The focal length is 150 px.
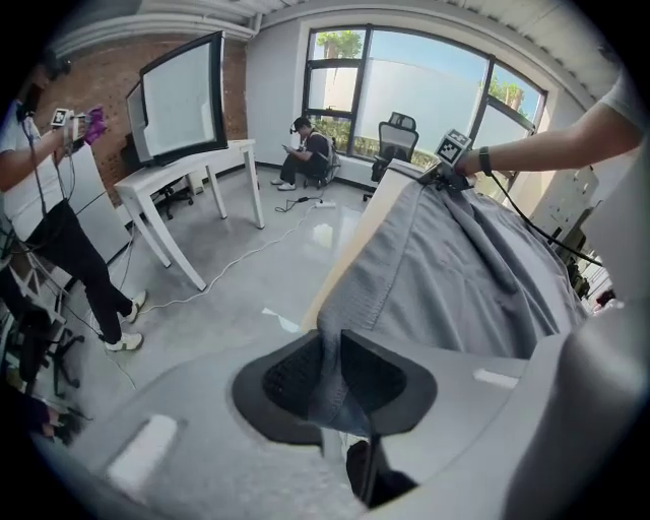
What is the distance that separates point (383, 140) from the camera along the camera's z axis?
1.426 m

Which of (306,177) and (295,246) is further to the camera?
(306,177)

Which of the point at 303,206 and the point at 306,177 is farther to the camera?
the point at 306,177

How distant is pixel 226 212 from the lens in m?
1.502

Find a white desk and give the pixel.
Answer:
(186, 167)

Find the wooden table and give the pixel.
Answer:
[350, 239]

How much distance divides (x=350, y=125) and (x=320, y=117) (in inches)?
23.09

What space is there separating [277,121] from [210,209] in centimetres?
186.2

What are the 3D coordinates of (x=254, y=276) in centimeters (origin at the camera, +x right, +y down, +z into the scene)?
(-51.1, 14.3, 101.2)

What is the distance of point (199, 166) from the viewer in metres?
0.574

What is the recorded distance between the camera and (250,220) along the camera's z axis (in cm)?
144.1

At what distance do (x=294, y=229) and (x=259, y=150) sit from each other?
2.340m

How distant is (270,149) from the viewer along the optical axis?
241.9 cm

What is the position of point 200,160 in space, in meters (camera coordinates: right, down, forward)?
(-0.632, -0.478, 0.561)

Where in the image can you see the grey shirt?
[457,273]

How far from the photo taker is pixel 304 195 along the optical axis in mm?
1923

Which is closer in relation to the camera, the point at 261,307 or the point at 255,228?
the point at 261,307

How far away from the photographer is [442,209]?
0.334 metres

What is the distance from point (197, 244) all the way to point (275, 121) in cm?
236.3

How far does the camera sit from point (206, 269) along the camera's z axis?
38.92 inches
